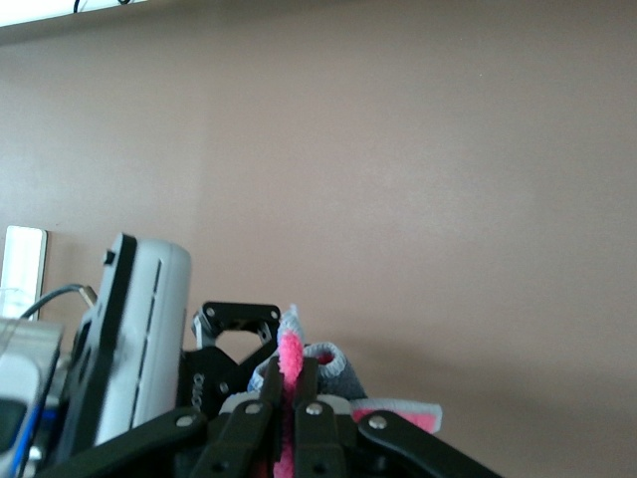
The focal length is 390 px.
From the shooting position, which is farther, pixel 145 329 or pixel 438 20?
pixel 438 20

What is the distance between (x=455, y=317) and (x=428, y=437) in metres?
0.355

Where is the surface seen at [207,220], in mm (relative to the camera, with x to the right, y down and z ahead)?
(-171, -30, 579)

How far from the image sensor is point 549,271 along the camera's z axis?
15.82 inches

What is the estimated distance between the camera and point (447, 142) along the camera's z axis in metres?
0.450

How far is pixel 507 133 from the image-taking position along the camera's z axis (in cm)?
42.6

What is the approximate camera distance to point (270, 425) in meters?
0.115

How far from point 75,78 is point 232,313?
0.708 metres

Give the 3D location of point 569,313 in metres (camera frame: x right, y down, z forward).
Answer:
(0.256, 0.075, 0.392)

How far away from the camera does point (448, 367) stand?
435 mm

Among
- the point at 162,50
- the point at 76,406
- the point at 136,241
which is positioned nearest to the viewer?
the point at 76,406

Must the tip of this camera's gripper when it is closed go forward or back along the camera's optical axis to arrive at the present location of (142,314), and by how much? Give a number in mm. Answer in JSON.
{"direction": "forward", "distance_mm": 22}

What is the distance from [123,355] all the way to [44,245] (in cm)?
69.5

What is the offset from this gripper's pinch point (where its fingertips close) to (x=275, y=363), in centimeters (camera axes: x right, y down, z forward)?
(-0.7, -1.1, -1.2)

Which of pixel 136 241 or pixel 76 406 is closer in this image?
pixel 76 406

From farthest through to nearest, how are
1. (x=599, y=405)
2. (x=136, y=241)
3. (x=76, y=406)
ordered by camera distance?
(x=599, y=405) > (x=136, y=241) > (x=76, y=406)

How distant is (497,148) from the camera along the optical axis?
0.429 metres

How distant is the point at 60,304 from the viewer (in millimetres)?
695

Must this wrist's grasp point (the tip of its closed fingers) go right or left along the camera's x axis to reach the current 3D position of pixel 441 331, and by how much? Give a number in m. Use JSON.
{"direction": "right", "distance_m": 0.149}

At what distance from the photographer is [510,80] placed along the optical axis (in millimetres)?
428

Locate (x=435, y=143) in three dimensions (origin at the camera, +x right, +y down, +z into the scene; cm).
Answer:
(13.6, -11.5, 45.5)

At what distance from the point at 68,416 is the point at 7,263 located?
0.763m

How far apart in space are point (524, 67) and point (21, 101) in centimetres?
91.4

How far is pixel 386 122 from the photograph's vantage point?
48.1 cm

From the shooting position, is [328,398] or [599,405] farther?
[599,405]

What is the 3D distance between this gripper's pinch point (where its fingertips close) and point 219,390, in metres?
0.081

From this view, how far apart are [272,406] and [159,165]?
585 millimetres
